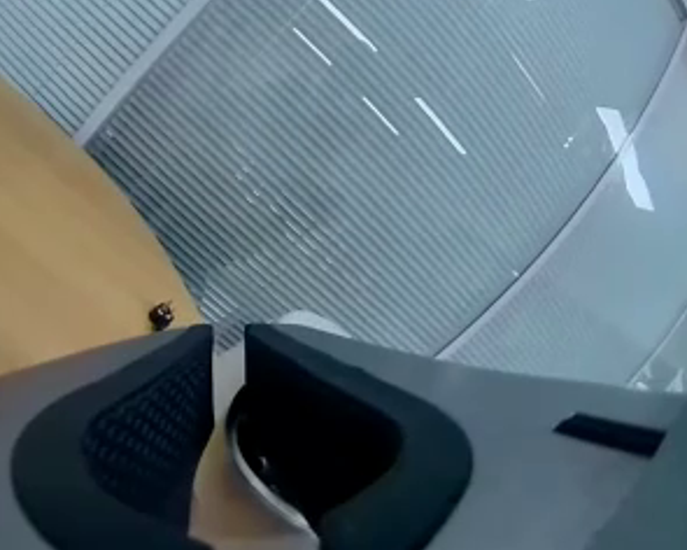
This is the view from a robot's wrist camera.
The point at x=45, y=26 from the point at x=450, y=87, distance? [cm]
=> 94.2 cm
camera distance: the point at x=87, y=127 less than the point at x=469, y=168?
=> yes
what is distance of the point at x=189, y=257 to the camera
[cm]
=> 78.0 cm
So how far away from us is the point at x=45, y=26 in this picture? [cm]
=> 42.3 cm
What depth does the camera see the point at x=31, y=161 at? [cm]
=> 37.2 cm
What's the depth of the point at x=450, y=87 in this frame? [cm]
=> 76.1 cm
